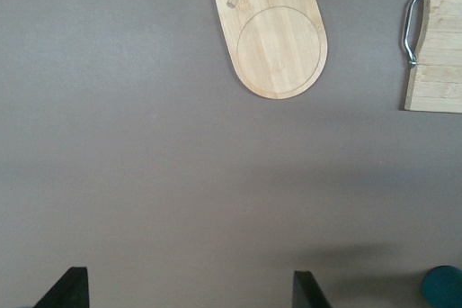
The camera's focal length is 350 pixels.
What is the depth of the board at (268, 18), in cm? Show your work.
Actual size ≈ 13.4 cm
Edges: (223, 31), (316, 6)
Size in the image = √((316 − 223)² + (31 − 6)²) = 96 px
Distance = focal length × actual size ÷ size in the image = 350 × 13.4 ÷ 96 = 48.9 cm
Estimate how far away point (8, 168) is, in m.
0.558
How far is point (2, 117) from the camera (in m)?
0.540
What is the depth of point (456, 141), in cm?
52.6
